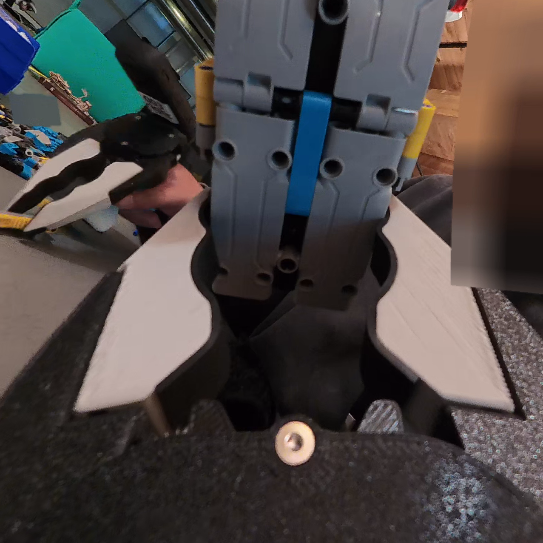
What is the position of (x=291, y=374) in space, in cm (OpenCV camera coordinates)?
(2.3, 10.2, 37.3)

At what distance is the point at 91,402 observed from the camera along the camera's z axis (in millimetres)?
68

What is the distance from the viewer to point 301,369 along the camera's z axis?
37.0 centimetres

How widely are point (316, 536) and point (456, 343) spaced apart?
0.143ft

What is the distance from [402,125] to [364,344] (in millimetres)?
59

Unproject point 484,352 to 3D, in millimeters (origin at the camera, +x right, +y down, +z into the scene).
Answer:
(44, 16, 69)

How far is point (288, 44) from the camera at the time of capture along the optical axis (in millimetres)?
80

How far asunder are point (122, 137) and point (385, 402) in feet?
1.133

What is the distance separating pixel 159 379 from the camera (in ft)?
0.229

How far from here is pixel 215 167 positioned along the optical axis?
0.103 meters

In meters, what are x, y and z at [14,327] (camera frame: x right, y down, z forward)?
(-0.143, 0.028, 0.213)

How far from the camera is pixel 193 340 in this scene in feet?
0.248

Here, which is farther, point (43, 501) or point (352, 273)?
point (352, 273)

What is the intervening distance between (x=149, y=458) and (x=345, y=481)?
0.093 ft

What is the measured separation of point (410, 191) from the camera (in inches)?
16.04

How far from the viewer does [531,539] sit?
0.149 ft

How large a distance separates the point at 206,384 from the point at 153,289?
0.089ft

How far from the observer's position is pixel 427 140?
13.468 feet
